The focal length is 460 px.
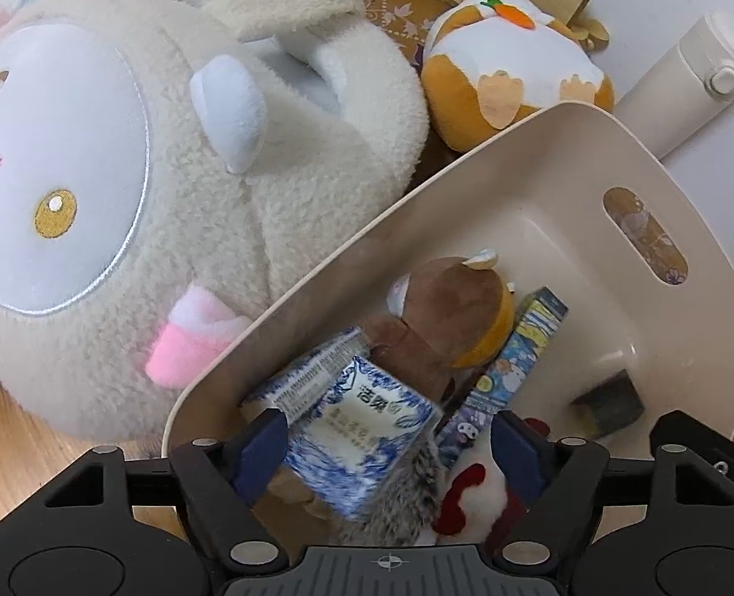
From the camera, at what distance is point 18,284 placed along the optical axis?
14.4 cm

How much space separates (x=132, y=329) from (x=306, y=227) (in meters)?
0.081

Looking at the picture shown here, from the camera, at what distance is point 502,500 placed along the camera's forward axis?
0.211 metres

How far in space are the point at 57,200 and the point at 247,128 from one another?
78 mm

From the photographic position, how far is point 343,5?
23.8cm

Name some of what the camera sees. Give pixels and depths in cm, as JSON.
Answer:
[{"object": "small dark block", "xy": [608, 405], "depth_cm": 28.5}, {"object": "long blue cartoon-printed box", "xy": [516, 362], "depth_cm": 27.6}, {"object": "brown plush bear", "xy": [448, 313], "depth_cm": 23.7}, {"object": "white flip-top flask", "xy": [695, 72], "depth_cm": 25.0}, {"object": "cut-out handle", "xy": [645, 236], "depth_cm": 36.4}]

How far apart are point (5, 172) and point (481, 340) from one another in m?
0.243

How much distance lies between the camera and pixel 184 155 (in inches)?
6.23

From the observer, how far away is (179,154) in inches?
6.20

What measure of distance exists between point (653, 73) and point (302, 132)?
29.8cm

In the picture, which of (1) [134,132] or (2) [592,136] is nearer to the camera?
(1) [134,132]

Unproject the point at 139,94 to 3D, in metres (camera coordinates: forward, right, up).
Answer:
(0.154, -0.090, 0.080)

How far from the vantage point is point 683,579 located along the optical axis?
4.5 cm

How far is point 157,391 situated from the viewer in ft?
0.549

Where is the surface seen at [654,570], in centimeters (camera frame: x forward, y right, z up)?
(4.9, 4.1, -3.9)

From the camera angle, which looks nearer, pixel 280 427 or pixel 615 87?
pixel 280 427

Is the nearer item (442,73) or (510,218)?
(442,73)

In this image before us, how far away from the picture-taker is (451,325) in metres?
0.238
